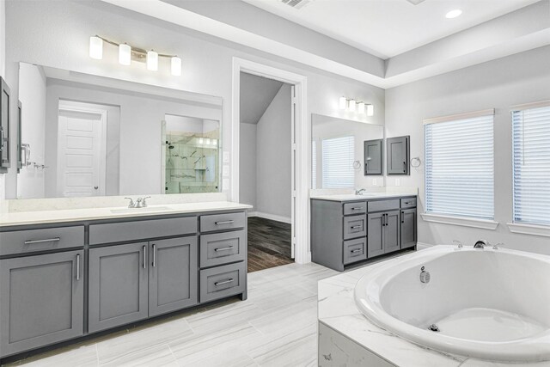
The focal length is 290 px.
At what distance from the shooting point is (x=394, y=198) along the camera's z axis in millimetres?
4000

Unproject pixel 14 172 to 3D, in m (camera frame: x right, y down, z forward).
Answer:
(-1.83, -0.08, 2.03)

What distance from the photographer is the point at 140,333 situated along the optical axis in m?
2.07

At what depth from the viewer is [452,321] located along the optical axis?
2.11 m

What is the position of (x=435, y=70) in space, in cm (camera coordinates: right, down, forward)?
(214, -152, 388)

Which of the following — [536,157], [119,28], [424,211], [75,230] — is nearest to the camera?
[75,230]

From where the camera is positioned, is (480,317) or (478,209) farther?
(478,209)

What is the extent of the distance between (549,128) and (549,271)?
193 centimetres

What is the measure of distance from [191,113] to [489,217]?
3.71 metres

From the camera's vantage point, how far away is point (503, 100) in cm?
344

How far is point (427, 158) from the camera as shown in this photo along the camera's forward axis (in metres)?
4.20

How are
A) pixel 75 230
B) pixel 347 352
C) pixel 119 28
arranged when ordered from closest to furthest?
pixel 347 352 < pixel 75 230 < pixel 119 28

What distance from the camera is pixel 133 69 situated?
2523mm

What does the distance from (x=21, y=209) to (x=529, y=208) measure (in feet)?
15.7

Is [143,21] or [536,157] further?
[536,157]

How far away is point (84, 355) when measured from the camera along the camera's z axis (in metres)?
1.81

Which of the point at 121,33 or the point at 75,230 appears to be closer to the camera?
the point at 75,230

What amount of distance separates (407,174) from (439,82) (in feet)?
4.40

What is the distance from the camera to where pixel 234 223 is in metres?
2.54

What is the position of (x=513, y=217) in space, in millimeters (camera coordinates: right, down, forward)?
(2756, 397, 3350)

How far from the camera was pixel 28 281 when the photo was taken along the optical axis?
1.70 metres

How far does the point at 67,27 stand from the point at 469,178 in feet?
14.9

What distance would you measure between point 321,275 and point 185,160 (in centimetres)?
194
